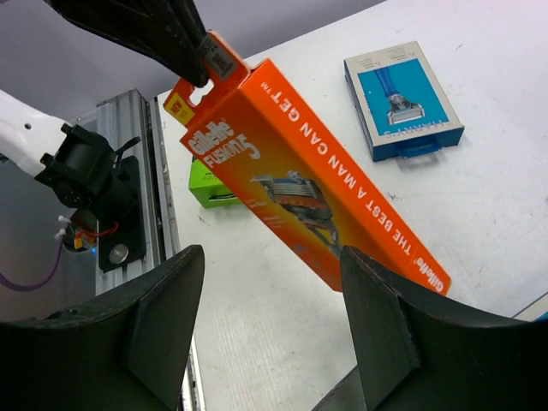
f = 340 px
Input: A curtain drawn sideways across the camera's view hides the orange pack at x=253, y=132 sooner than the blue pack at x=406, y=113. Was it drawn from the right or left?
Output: left
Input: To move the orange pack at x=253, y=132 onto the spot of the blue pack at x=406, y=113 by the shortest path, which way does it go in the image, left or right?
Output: right
